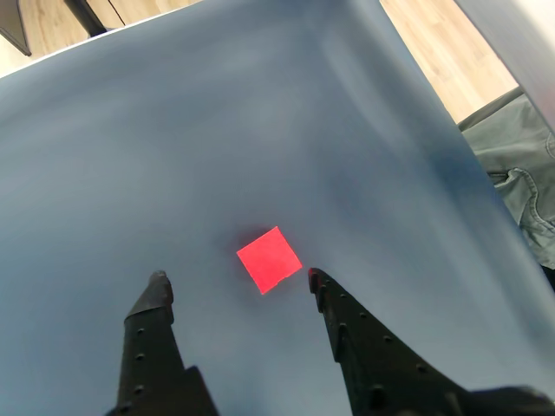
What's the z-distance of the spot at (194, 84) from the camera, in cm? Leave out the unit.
20.7
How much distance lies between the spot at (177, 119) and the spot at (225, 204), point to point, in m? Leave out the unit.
0.094
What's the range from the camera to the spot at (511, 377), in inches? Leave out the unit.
6.7
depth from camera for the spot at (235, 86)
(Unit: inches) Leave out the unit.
8.2
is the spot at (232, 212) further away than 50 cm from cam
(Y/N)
N.
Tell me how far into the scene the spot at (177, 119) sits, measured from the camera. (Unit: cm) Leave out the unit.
20.2
